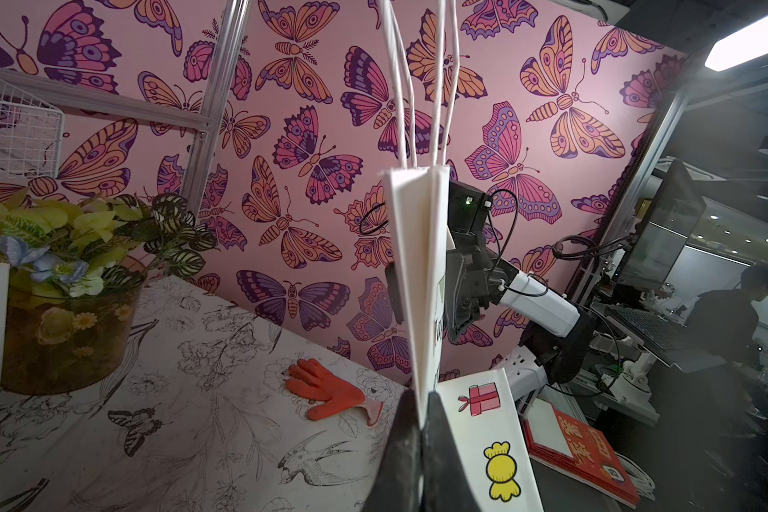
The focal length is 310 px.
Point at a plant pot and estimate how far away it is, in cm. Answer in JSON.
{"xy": [64, 337], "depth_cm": 46.2}
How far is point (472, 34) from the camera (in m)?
0.705
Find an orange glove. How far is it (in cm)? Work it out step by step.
Pixel: (314, 383)
Edges: (315, 420), (342, 379)
Apparent size = sqrt((342 - 315)**2 + (420 - 379)**2) = 49 px
Real size ~ 9.7 cm
Depth = focal length * real size / apparent size = 310 * 9.7 / 49 = 61.4 cm
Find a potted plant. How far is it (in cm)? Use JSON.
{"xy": [64, 246], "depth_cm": 43.7}
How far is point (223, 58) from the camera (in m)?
0.754
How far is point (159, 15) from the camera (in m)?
0.617
